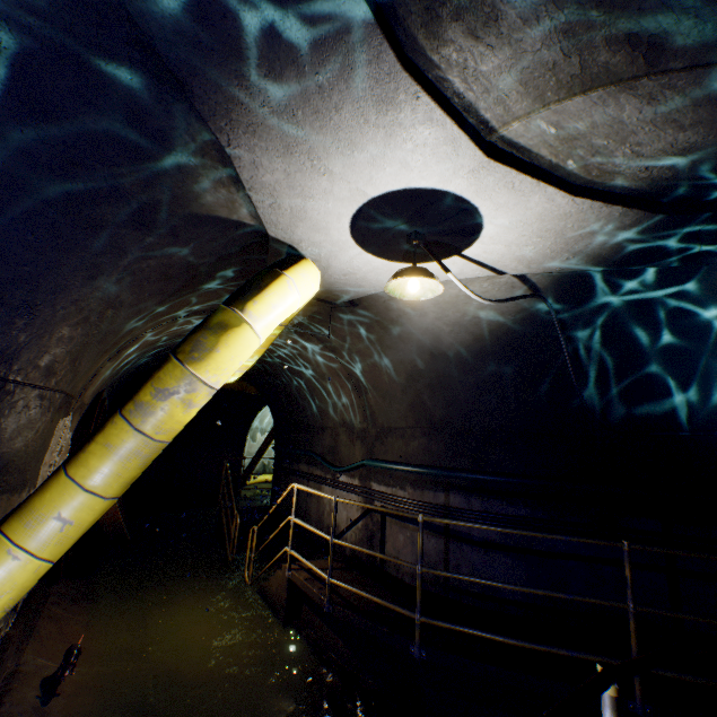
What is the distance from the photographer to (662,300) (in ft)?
12.6

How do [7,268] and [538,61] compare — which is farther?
[7,268]

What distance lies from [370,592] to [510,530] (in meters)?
2.38

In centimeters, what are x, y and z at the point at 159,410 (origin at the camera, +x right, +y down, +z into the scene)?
(-133, 35, 242)

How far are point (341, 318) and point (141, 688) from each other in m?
4.98

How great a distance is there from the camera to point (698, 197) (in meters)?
2.60

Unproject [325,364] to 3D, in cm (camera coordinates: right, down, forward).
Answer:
(-63, 11, 698)

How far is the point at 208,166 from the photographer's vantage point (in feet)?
8.49

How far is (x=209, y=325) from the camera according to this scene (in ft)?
8.40

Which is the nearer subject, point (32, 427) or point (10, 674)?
point (32, 427)

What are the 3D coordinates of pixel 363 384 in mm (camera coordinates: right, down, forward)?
(80, 465, 6441)

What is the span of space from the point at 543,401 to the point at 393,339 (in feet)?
7.08

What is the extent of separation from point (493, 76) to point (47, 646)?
270 inches

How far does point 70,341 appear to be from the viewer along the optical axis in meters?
3.23

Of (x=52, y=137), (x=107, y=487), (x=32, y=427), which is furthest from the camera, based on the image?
(x=32, y=427)

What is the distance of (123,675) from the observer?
4161 millimetres

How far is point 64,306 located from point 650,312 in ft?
18.6

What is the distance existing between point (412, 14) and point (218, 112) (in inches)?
45.3

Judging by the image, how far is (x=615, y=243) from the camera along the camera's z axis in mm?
3058

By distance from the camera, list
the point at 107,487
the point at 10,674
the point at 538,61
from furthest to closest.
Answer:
the point at 10,674 > the point at 107,487 > the point at 538,61

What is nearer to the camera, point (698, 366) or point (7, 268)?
point (7, 268)

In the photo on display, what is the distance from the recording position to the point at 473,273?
376cm

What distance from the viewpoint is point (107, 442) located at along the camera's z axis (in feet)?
7.72
